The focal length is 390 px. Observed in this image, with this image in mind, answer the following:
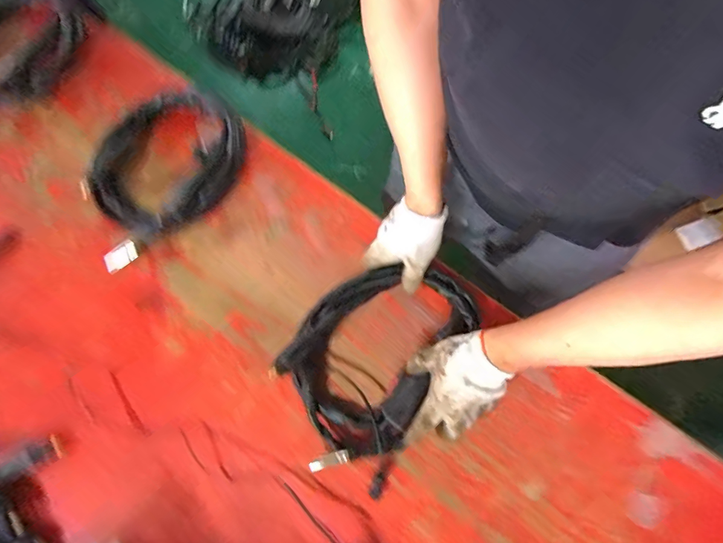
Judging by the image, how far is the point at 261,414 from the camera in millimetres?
571

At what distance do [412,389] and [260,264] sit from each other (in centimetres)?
31.0

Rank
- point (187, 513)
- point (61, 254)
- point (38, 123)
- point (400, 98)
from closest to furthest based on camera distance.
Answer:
point (400, 98) < point (187, 513) < point (61, 254) < point (38, 123)

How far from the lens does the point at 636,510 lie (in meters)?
0.53

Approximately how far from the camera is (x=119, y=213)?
65.9 centimetres

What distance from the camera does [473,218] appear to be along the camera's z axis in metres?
0.59

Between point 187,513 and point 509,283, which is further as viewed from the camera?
point 509,283

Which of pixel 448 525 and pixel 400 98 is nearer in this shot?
pixel 400 98

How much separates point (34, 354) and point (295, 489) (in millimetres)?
432

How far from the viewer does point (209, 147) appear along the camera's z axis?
0.67 meters

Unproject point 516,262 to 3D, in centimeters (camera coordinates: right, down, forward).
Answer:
(22.4, -1.4, 56.7)

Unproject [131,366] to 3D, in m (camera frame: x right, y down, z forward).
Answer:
(-0.350, 0.144, 0.596)

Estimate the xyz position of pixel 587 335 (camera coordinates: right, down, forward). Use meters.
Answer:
(0.223, 0.063, 0.386)

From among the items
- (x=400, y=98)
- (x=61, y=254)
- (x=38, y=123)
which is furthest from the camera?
(x=38, y=123)

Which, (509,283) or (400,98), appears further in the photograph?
(509,283)

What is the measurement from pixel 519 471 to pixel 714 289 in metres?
0.37

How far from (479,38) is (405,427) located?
466mm

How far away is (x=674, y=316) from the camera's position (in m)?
0.33

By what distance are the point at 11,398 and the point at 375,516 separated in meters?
0.55

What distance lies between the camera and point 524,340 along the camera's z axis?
0.43 metres

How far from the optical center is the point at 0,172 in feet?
2.53

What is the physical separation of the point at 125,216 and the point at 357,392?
1.598 feet

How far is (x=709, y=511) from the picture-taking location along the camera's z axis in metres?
0.53
